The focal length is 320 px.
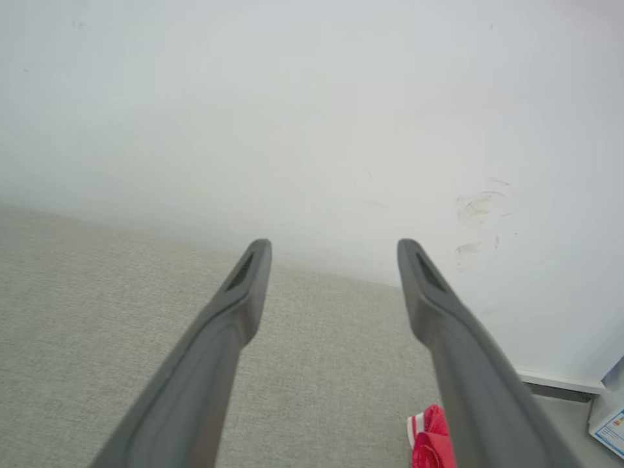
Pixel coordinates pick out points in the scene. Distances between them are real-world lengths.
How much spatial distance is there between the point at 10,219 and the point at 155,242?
19.2 centimetres

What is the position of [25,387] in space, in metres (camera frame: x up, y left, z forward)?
(-0.116, 0.216, 0.243)

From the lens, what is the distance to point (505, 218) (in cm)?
58.0

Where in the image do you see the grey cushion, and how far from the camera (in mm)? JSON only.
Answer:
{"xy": [45, 338], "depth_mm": 283}

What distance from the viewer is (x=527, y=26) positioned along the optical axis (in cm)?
44.2

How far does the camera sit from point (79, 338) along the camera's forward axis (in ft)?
0.952

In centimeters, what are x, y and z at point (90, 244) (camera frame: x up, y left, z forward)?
(-1.4, 28.4, 41.9)

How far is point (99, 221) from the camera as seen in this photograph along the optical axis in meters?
0.662

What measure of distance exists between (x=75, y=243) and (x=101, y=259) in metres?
0.054

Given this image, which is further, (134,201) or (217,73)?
(134,201)

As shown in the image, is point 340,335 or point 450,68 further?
point 450,68

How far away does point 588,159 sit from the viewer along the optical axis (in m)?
0.517

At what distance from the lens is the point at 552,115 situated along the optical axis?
0.493 metres

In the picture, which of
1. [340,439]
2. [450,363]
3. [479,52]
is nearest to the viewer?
[450,363]

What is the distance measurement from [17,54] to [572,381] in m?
1.353

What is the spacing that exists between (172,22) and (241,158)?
0.748 feet

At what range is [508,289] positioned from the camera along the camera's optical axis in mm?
651

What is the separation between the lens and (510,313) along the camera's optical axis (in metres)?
0.678
